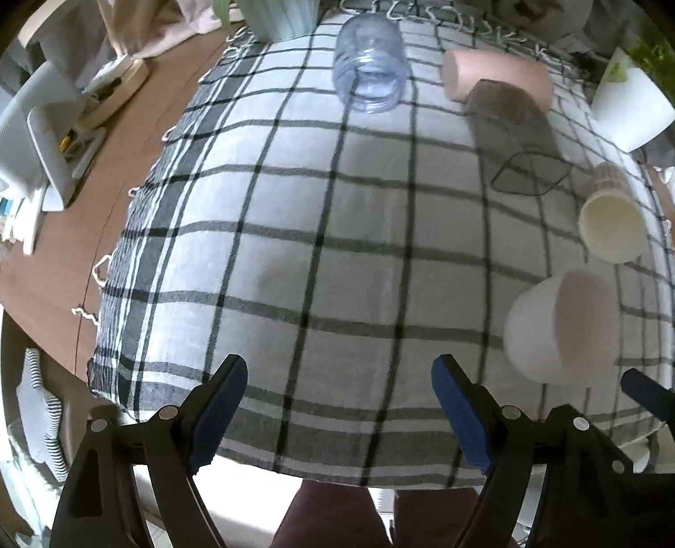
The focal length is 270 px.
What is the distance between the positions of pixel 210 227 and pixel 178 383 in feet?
0.39

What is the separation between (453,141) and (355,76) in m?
0.13

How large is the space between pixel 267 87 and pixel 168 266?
212mm

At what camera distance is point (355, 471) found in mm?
140

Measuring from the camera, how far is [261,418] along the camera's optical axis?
0.15 metres

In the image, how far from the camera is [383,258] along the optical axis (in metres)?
0.18

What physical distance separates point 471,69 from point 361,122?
121mm

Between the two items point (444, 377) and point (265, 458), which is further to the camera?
point (265, 458)

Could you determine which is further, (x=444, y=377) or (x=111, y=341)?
(x=111, y=341)

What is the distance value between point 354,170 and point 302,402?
169 mm

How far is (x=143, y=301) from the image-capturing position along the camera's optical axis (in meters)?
0.18

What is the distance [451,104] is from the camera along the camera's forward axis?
22.4 centimetres

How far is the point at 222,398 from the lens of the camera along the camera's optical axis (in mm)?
84

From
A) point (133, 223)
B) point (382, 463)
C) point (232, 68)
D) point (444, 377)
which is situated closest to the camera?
point (444, 377)

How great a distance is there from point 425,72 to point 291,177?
217 mm

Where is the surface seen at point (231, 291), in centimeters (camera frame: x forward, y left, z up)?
(17.7, 7.2, -1.1)

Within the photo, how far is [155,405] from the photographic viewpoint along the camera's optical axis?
0.504 ft

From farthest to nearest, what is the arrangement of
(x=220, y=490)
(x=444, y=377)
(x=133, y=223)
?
(x=220, y=490), (x=133, y=223), (x=444, y=377)

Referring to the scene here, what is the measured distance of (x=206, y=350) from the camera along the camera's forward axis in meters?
0.17

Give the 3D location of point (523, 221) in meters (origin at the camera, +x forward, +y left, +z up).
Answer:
(0.184, -0.152, 0.045)

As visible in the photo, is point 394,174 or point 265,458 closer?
point 265,458

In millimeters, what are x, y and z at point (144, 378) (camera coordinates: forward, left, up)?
(160, 148, -78)

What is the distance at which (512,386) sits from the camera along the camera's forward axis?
14.9cm
